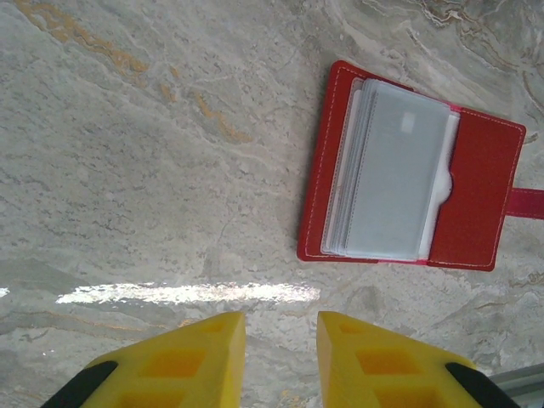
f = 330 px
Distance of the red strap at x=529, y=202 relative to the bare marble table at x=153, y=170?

25.6 cm

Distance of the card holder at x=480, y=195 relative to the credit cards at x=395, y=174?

7.9 cm

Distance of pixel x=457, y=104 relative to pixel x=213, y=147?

16.2 cm

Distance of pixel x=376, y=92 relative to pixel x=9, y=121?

16.2 cm

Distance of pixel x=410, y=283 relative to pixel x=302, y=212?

10.0 cm

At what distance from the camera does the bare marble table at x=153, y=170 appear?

14.7 cm

